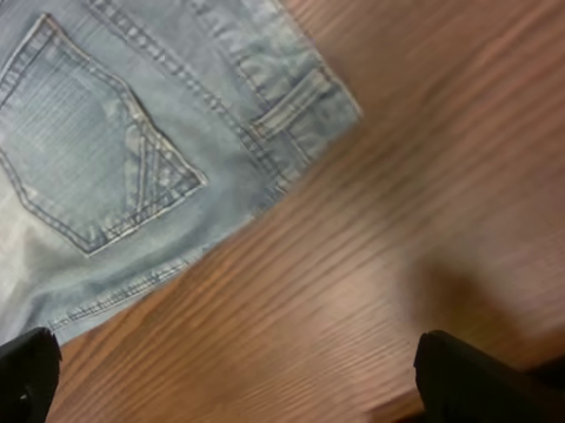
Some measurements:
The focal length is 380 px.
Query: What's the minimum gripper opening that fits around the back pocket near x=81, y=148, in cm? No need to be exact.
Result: Roughly 13 cm
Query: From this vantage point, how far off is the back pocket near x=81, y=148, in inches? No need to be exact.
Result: Roughly 10 in
